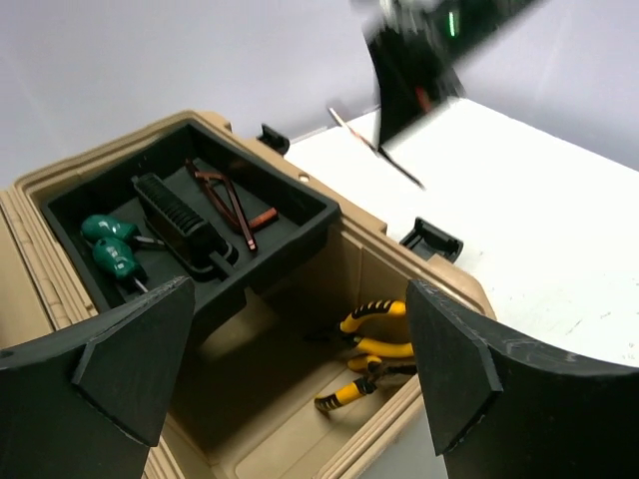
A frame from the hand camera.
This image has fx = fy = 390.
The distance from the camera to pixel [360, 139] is 0.759 meters.
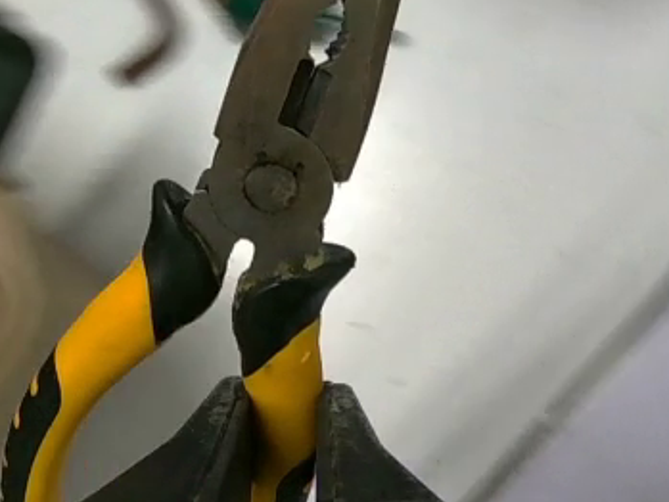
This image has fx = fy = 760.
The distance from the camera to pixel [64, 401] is 0.129 meters.
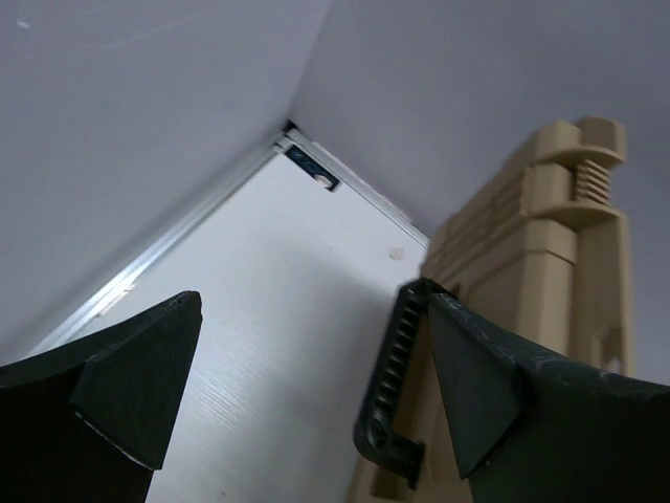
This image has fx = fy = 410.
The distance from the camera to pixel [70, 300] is 0.502 meters.
